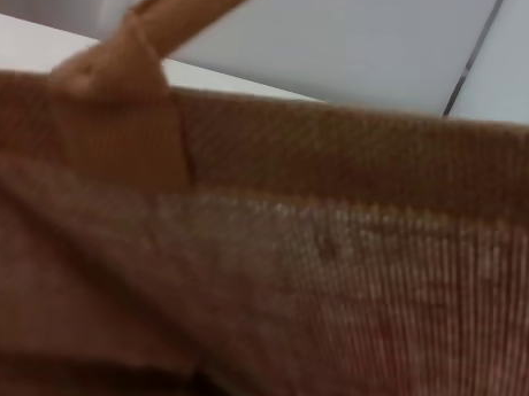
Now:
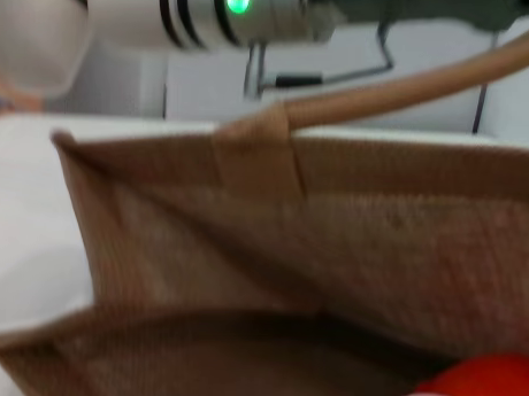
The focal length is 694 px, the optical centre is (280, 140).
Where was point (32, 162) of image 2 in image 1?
out of view
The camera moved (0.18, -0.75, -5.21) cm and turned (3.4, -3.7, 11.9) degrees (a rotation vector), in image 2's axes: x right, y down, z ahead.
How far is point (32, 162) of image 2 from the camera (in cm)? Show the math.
In image 1: out of view, so can't triangulate
Depth ≈ 65.6 cm
